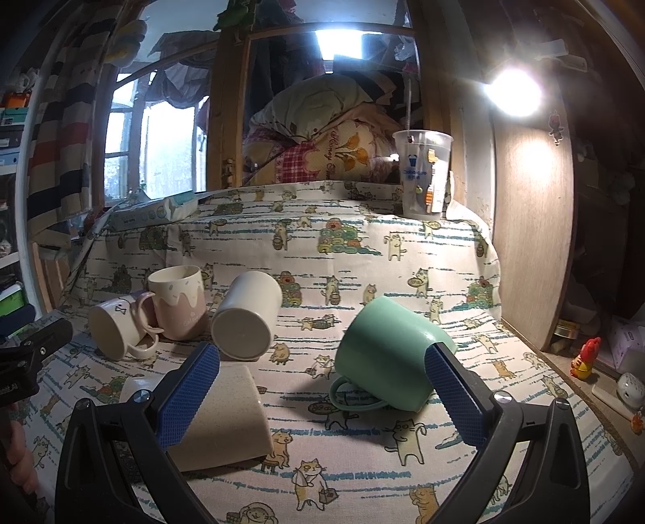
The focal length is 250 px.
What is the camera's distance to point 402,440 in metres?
0.165

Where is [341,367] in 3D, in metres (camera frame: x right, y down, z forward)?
(0.017, 0.084, 0.210)

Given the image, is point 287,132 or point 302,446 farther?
point 287,132

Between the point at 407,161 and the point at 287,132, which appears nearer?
the point at 407,161

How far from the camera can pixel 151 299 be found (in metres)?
0.281

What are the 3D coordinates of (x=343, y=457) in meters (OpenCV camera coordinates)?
(0.016, 0.143, 0.153)

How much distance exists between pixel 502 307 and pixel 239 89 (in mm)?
770

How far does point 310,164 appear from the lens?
0.562 meters

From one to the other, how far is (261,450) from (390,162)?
669 mm

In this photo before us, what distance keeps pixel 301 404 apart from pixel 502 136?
20.70 inches

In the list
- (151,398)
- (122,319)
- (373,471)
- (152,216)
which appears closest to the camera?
(151,398)

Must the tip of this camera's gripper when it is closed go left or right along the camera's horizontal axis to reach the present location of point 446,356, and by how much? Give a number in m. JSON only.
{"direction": "right", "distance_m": 0.050}

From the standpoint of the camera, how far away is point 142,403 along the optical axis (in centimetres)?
5.7

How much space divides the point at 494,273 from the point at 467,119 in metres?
0.354

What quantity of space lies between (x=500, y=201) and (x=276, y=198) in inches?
19.03

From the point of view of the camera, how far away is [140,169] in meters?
1.076

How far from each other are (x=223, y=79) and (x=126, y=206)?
0.415 m

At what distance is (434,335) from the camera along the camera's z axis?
0.185 metres

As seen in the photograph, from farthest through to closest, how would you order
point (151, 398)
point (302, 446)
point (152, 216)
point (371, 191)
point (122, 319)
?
1. point (371, 191)
2. point (152, 216)
3. point (122, 319)
4. point (302, 446)
5. point (151, 398)

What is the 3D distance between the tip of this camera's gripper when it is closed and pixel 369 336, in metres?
0.079

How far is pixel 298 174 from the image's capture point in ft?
1.865

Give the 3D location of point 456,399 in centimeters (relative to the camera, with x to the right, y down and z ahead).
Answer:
(5.0, 4.7, 7.4)

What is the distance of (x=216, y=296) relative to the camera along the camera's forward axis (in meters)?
0.430

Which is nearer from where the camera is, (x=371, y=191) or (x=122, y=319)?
(x=122, y=319)

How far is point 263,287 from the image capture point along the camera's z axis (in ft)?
1.040

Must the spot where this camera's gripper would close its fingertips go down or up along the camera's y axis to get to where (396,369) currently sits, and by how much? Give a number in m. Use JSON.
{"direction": "down", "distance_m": 0.039}

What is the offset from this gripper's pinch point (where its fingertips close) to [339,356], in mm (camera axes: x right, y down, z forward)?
(14, 36, 78)
